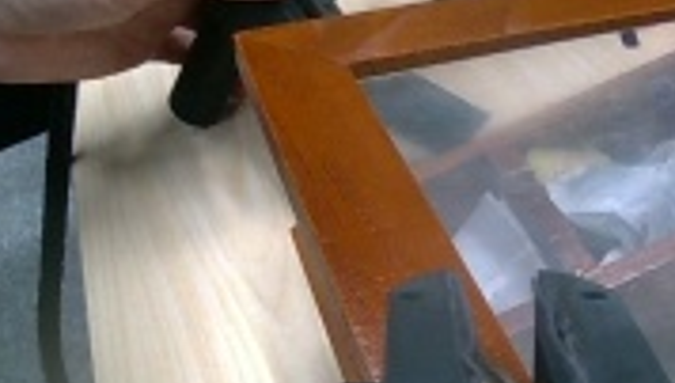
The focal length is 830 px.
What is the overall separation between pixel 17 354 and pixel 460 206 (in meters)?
1.354

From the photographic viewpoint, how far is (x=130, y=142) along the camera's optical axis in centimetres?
41.0

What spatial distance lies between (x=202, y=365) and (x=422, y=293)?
20.3 cm

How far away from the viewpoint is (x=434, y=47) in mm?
227

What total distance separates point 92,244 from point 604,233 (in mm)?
248

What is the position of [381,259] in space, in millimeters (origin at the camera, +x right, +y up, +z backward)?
(9, -14, -166)

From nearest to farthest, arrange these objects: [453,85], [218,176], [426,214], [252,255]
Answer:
[426,214] < [453,85] < [252,255] < [218,176]

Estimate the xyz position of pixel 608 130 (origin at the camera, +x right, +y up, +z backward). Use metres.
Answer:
(0.069, 0.015, -0.206)

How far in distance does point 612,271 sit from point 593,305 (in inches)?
3.38

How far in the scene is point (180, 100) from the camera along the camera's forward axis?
1.268 ft

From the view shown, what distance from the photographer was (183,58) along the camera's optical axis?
386 mm

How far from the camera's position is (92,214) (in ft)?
1.249

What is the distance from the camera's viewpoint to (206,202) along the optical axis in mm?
358

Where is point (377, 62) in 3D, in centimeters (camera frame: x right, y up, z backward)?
(1.1, 3.3, -22.2)

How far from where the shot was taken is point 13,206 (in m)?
1.711

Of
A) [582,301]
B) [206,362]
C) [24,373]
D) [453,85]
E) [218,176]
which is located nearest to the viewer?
[582,301]

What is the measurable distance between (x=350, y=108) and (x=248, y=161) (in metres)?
0.167

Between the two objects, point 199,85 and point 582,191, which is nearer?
point 582,191

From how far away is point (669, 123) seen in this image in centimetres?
20.8

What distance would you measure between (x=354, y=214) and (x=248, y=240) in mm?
160

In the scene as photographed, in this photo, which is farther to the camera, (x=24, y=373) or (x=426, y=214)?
(x=24, y=373)

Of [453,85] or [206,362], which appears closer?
[453,85]

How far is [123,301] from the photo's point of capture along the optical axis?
332mm
